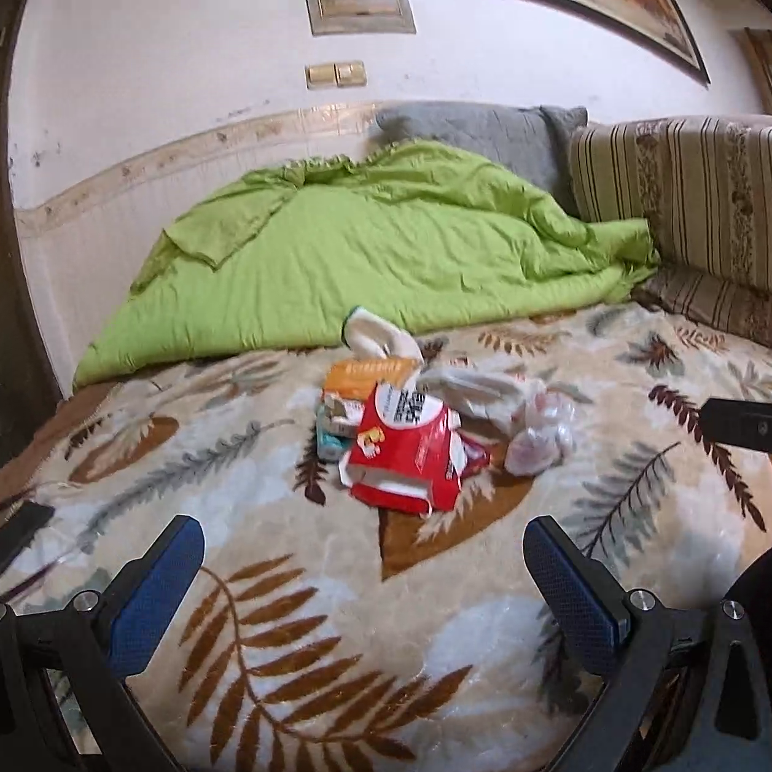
Q: Considering only the image's vertical axis, to reach the red-and-white packet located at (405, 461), which way does the grey pillow located at (528, 142) need to move?
A: down
Q: In comparison to the red-and-white packet, how is the grey pillow located at (528, 142) placed relative to the camera: closer or farther?
A: farther
Q: If the fingers spread to 36 millimeters, is the red-and-white packet too wide for them? (Y/N)
A: Y
Q: The red-and-white packet is where the grey pillow located at (528, 142) has to end up. Which way does it move, left or right?
A: left
